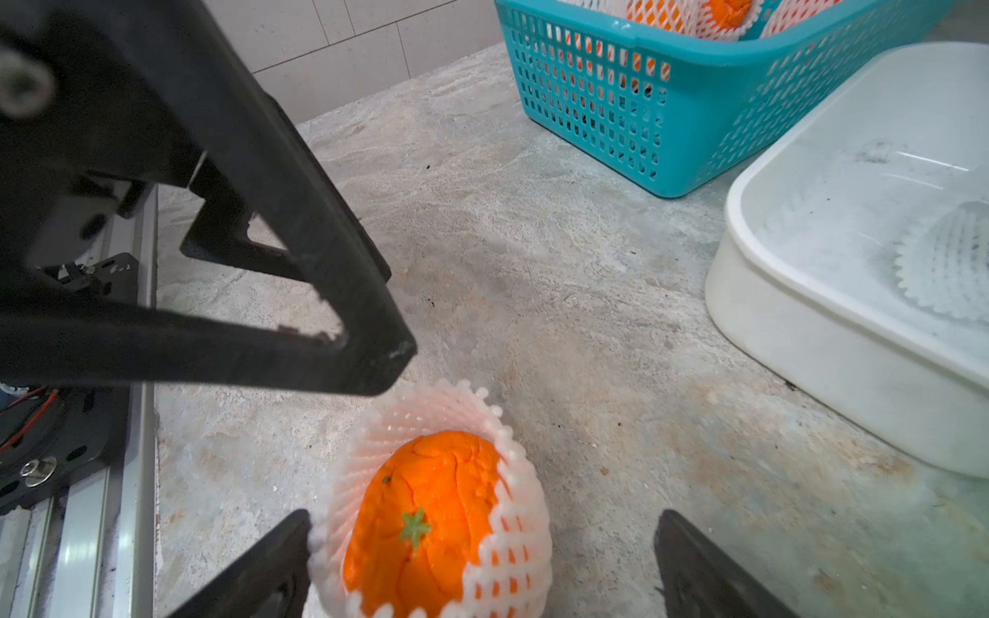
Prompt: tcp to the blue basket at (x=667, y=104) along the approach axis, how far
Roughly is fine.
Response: approx. 7 in

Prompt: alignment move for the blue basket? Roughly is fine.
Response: 4 in right; 4 in up

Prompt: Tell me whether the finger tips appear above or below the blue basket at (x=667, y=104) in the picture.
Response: below

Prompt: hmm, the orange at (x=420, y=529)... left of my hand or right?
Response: left

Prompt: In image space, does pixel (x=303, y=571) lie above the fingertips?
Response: no

